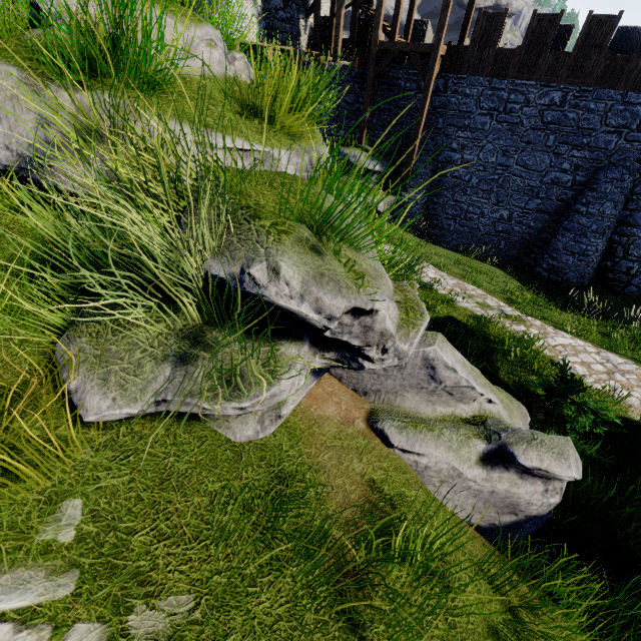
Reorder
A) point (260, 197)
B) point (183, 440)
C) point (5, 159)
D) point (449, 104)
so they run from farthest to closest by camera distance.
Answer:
point (449, 104) → point (5, 159) → point (260, 197) → point (183, 440)

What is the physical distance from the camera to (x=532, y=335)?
8.45m

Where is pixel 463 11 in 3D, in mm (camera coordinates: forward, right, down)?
(73188, 32591, -70557)

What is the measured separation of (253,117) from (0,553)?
3.95 m

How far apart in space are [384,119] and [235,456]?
19.5 metres

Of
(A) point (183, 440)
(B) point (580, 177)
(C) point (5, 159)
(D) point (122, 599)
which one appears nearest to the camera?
(D) point (122, 599)

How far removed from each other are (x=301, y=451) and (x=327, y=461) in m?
0.21

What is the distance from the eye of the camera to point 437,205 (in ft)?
59.7

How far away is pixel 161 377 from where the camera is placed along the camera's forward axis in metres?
1.84

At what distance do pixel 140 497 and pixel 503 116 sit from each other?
19130 millimetres

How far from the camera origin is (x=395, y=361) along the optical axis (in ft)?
7.25

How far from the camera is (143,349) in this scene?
1880 mm

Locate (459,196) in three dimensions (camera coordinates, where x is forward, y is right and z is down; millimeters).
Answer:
(17375, 7520, -6706)

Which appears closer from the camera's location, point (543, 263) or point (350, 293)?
point (350, 293)

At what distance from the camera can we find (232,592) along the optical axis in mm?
1549

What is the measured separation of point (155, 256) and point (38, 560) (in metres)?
1.47

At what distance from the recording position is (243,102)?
11.6ft

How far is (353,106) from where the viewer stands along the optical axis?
17125mm

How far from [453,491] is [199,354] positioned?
271 centimetres

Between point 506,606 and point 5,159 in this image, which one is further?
point 5,159

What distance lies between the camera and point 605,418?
547 centimetres

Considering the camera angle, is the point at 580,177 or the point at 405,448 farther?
the point at 580,177

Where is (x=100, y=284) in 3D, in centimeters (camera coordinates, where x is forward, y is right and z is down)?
(239, -164, -27)
